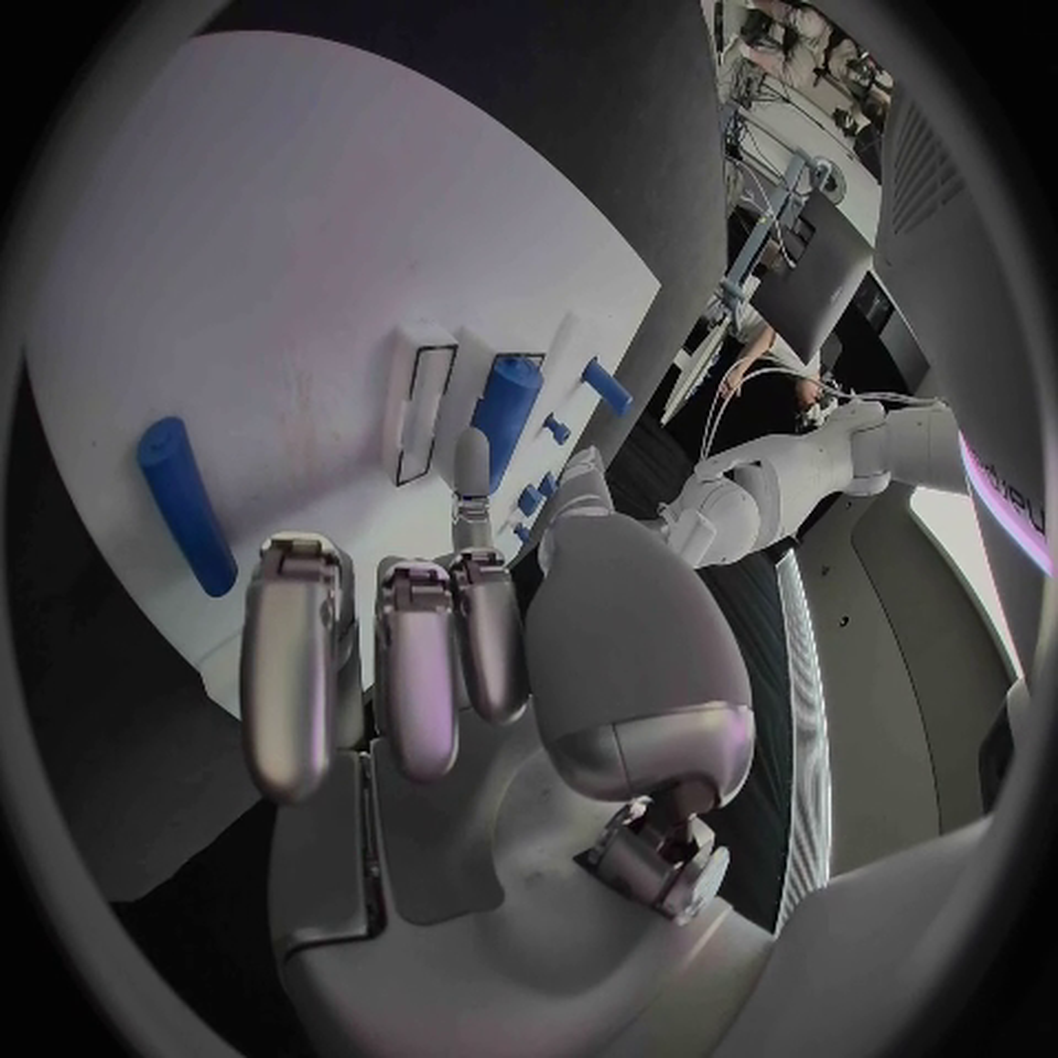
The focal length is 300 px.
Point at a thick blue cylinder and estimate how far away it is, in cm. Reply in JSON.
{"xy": [596, 375], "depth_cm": 21.8}
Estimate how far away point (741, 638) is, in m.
1.37
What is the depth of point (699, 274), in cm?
33.6
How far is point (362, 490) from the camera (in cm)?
12.7
